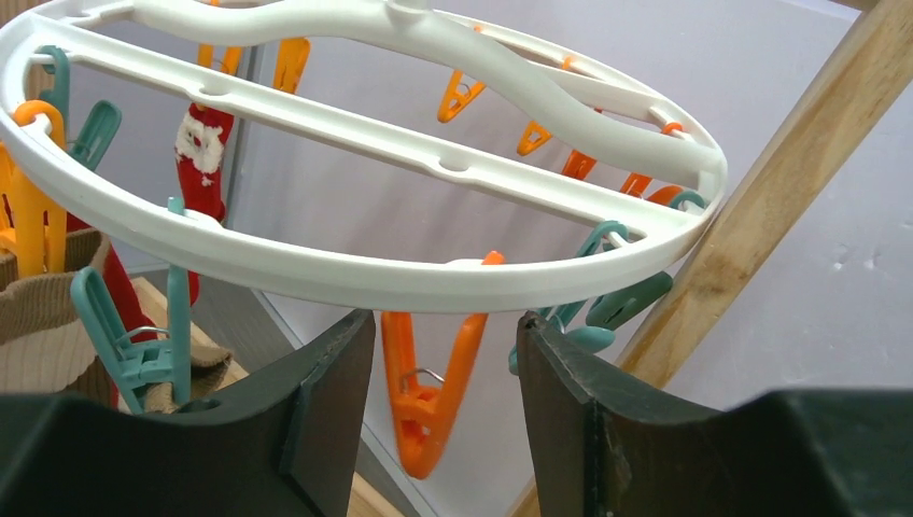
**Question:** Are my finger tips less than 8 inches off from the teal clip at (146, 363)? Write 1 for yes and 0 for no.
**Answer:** 1

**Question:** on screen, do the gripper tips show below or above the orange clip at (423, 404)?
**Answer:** Above.

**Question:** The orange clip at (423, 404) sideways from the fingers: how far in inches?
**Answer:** Left: 0.2 inches.

